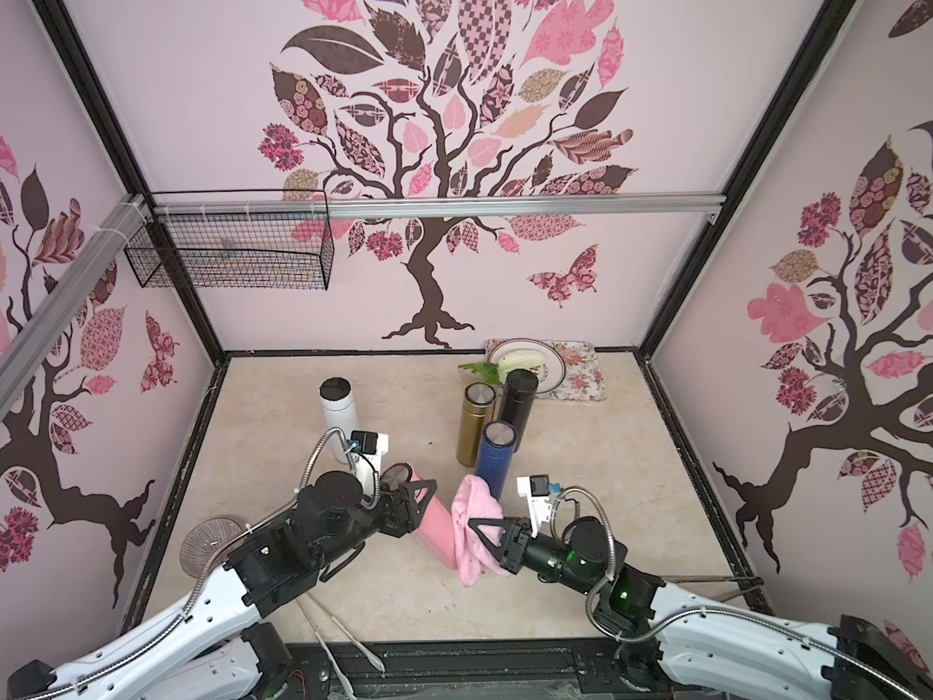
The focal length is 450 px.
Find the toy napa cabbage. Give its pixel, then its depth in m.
(510, 360), 1.155 m
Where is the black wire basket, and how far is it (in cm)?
(164, 250), 98.0 cm
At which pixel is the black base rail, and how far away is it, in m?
(397, 674), 0.763 m
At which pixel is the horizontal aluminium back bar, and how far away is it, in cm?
(160, 204), 93.0 cm
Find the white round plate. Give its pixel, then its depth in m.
(533, 354), 1.168 m
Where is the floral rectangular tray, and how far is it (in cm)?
(584, 381), 117.5 cm
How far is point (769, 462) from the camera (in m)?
0.842
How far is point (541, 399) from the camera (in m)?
1.124
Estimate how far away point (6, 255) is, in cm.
62.7
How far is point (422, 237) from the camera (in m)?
1.033
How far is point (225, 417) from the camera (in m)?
1.095
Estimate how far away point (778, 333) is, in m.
0.842
